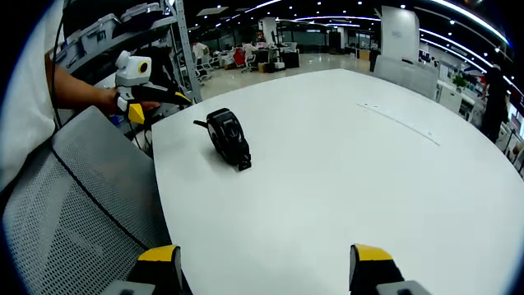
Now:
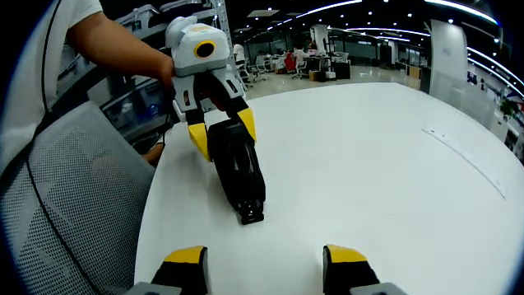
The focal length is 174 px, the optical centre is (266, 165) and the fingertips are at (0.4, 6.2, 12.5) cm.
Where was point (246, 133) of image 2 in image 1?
[234, 116]
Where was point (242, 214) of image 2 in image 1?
[238, 166]
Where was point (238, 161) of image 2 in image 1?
[234, 131]
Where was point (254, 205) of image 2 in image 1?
[245, 159]
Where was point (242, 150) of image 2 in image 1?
[234, 124]
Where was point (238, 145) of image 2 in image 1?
[231, 122]
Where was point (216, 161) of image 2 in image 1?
[217, 136]
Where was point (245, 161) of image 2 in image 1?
[237, 131]
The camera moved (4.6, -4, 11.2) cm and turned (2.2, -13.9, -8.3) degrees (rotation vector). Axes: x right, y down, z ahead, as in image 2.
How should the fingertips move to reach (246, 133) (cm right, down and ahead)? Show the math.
Match in image 1: (234, 116)
Lens distortion: small
Without the rotation = (234, 116) rotated by (-2.2, 13.9, 8.3) degrees = (283, 123)
Shift in x = 283 - 246 = 37 px
Pixels from centre = 283 - 266 = 17 px
Depth = (focal length × move right - pixels from centre × move ahead) / shift = (174 × 4.6 - 17 × 11.2) / 37 = (800.4 - 190.4) / 37 = 610 / 37 = 16.5 cm
Right of the camera = (x - centre x) × depth / focal length = (246 - 266) × 16.5 / 174 = -1.9 cm
Down from the camera = (y - centre y) × depth / focal length = (133 - 165) × 16.5 / 174 = -3.0 cm
Offset = (right, down, depth) - fingertips = (-1.9, -3.0, 16.5) - (0.4, 6.2, 12.5) = (-2.3, -9.2, 4.0) cm
Would closing now pinch that exact spot? no
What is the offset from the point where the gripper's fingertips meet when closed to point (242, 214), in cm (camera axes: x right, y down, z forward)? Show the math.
Match in image 1: (238, 166)
Lens distortion: too large to triangulate
Depth by eye ≈ 17.5 cm
Right of the camera ≈ -2.6 cm
Down from the camera ≈ 5.1 cm
Offset = (right, down, depth) - fingertips = (-2.6, 5.1, 17.5) - (0.4, 6.2, 12.5) = (-3.0, -1.1, 5.0) cm
Would closing now pinch that exact spot? no
